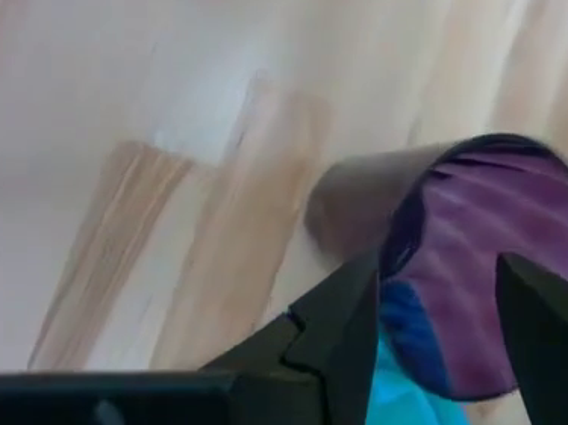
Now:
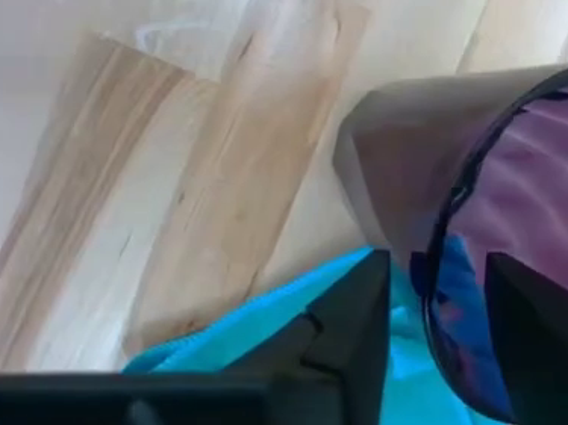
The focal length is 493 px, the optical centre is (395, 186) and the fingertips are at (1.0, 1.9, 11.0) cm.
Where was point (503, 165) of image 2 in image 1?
[442, 220]
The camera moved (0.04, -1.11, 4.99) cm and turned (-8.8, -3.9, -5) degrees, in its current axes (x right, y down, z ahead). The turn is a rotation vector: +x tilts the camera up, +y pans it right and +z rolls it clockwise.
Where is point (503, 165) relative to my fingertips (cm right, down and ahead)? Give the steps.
Same point in image 1: (442, 220)
Lens distortion: small
Corrected for the turn = (442, 220) rotated by (8.8, 3.9, 5) degrees = (476, 150)
Parallax in x = 476 - 503 = -27 px
Pixels from centre = 476 - 395 = 81 px
Depth = (focal length * move right - pixels from centre * move ahead) / parallax = (493 * 0.04 - 81 * 4.99) / (-27) = (19.72 - 404.19) / (-27) = -384.47 / (-27) = 14.2 cm
Right of the camera = (x - centre x) * depth / focal length = (503 - 395) * 14.2 / 493 = 3.1 cm
Down from the camera = (y - centre y) * depth / focal length = (165 - 186) * 14.2 / 493 = -0.6 cm
Offset = (right, down, depth) - fingertips = (3.1, -0.6, 14.2) - (1.0, 1.9, 11.0) = (2.1, -2.5, 3.2) cm
Is that point where the fingertips would close? no
